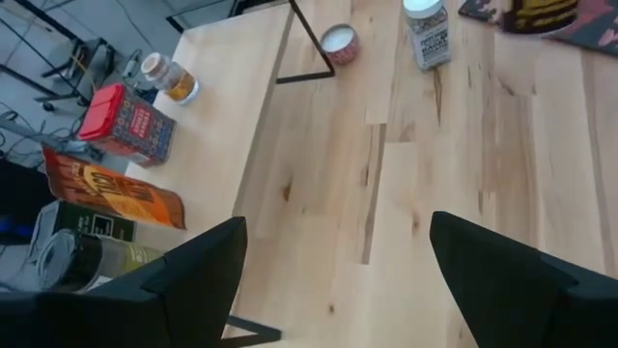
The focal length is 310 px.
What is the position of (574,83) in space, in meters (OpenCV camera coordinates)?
(0.306, -0.109, 0.360)

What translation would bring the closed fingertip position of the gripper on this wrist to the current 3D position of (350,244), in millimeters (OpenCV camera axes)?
(39, 66, 289)

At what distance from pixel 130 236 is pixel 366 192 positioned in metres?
0.288

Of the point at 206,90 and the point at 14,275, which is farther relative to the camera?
the point at 14,275

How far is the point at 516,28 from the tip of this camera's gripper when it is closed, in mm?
225

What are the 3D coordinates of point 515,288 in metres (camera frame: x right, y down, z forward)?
(0.045, 0.025, 0.068)

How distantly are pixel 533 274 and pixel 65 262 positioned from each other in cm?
27.3

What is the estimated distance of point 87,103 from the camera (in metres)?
2.380

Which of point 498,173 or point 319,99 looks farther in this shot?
point 319,99

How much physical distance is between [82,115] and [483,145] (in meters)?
2.805

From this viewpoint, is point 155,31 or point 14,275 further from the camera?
point 155,31

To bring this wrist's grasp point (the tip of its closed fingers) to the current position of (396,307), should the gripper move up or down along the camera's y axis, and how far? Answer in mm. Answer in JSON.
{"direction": "down", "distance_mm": 127}

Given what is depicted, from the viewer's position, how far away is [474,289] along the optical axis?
0.082 m

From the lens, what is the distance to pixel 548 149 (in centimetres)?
34.5

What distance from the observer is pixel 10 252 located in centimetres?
210.4

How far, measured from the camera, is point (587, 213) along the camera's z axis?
30.9cm

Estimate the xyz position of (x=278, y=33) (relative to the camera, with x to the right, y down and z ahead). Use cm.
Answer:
(-4.1, -17.7, 38.3)

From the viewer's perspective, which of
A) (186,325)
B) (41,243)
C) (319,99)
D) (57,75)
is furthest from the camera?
(57,75)

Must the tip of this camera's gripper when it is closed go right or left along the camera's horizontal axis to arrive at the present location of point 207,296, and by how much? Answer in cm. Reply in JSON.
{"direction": "left", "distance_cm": 3.6}

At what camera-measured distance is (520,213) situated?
0.333m

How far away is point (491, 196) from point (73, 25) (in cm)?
339.4

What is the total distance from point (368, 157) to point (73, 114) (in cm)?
280.4

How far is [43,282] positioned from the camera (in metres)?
0.220

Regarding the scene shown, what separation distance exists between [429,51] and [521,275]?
0.407 m

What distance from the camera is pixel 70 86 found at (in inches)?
94.48

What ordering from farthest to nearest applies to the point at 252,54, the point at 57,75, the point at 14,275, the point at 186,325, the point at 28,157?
the point at 57,75 → the point at 28,157 → the point at 14,275 → the point at 252,54 → the point at 186,325

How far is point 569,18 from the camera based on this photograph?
8.46 inches
